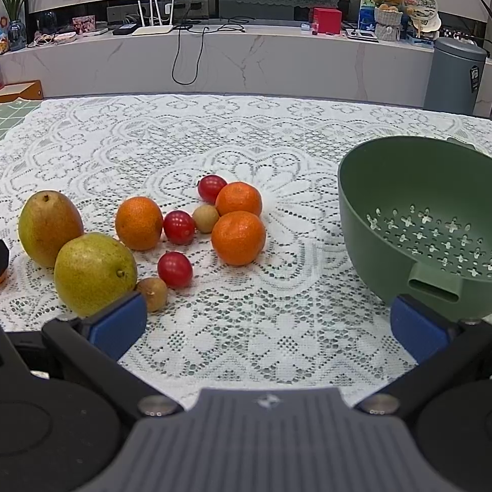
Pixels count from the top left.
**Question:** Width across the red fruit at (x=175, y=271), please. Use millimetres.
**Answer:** Something like 28 millimeters.

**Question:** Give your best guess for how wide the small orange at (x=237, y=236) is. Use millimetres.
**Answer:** Something like 43 millimeters.

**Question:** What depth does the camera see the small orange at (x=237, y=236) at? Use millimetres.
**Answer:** 306 millimeters or so.

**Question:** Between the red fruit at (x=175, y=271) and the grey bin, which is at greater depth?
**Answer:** The grey bin is the more distant one.

